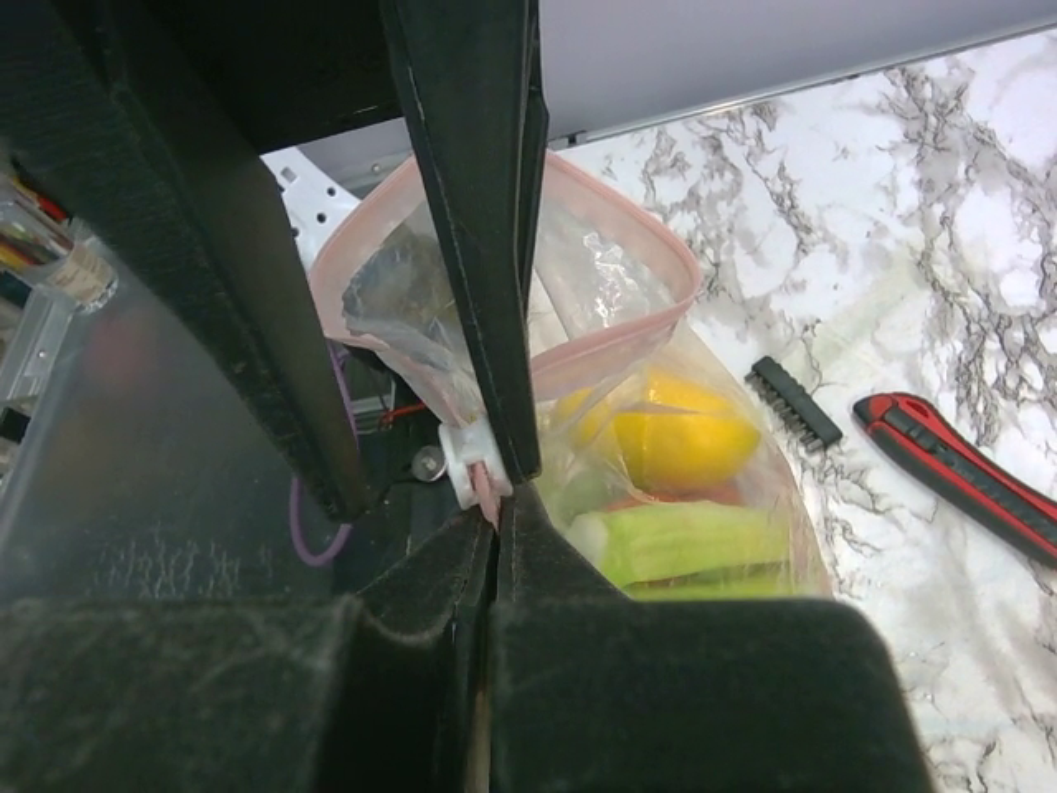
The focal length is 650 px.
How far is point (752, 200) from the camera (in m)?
0.541
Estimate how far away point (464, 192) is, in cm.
8.6
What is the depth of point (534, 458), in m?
0.110
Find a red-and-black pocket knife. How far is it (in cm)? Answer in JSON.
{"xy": [904, 425], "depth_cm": 40.1}
